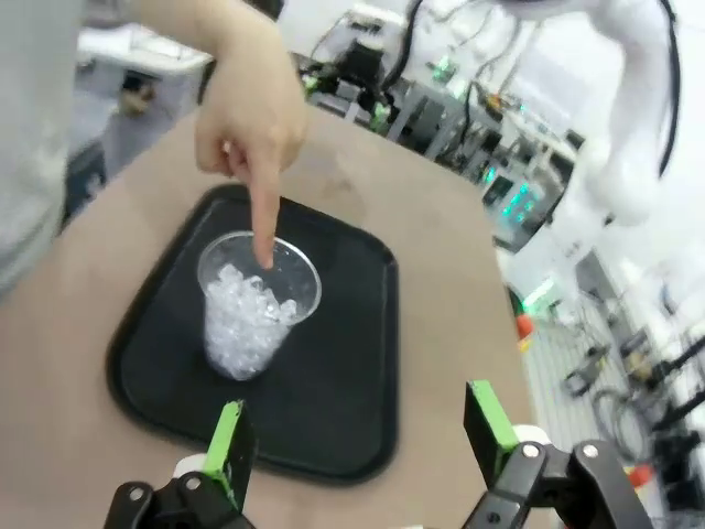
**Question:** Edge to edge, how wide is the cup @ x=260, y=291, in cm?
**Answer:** Approximately 8.5 cm

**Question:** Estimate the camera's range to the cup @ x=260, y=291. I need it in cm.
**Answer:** Approximately 31.8 cm

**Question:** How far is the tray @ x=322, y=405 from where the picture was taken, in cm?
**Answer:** Approximately 35.4 cm

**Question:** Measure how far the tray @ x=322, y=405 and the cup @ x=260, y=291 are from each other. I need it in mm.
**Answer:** Approximately 120 mm

